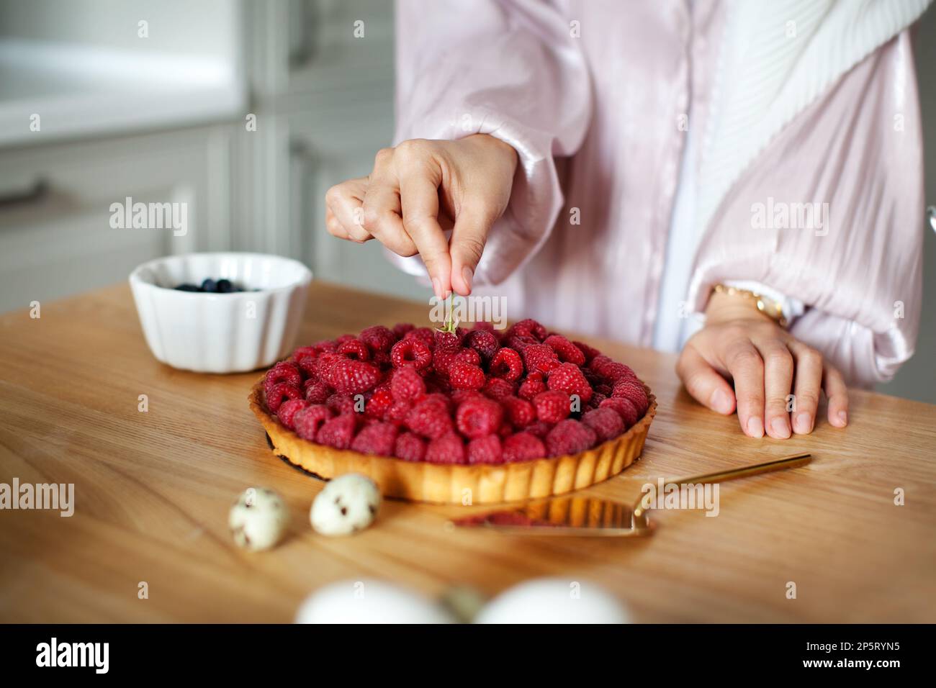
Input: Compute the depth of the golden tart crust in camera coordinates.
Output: Its depth is about 68.8 cm.
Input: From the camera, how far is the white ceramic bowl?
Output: About 85.3 cm from the camera.
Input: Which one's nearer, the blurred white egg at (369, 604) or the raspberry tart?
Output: The blurred white egg, I think.
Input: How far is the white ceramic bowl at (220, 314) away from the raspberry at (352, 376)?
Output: approx 14.1 cm
